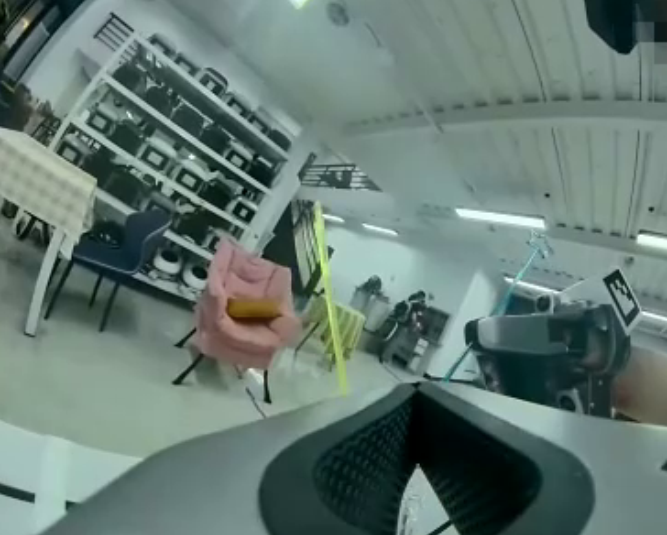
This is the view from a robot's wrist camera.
So how far away from us is pixel (464, 15) in this picture? I need it in meters. Use a full sentence. Relative to the camera, pixel (464, 15) sits at a depth of 1.35 metres.
What's the distance to pixel (187, 365) from the camera position? I need it in meters. Use a full sentence. As far as I can tell, pixel (187, 365) is 1.85 metres from the camera.
How far off is pixel (409, 143) from whoever took this picture? I need it in meters. Use a full sentence. The depth of pixel (409, 143) is 3.25 metres.
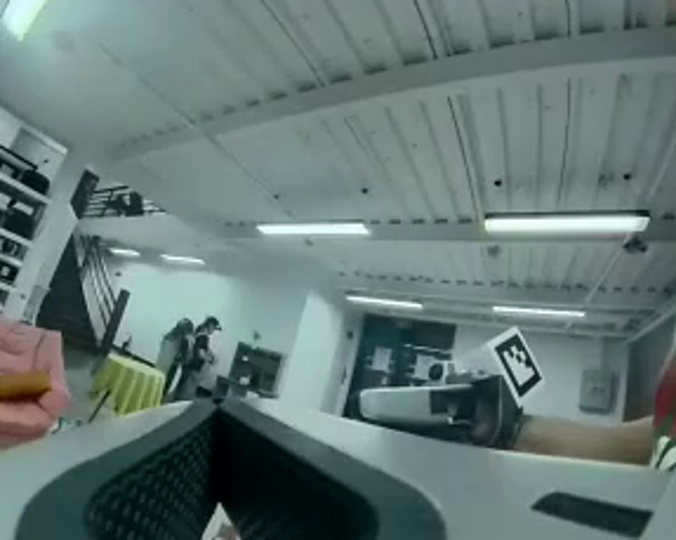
So how far away from us is pixel (147, 225) in this picture? I need it in meters. Use a full sentence. Relative to the camera, pixel (147, 225) sits at a depth of 5.16 metres.
What's the distance to pixel (443, 159) from the camera position? I need it in meters. Use a full sentence. As far as I can tell, pixel (443, 159) is 2.89 metres from the camera.
How far off is pixel (206, 279) from whoever took this picture? I need it in meters. Use a full sentence. The depth of pixel (206, 279) is 5.48 metres.
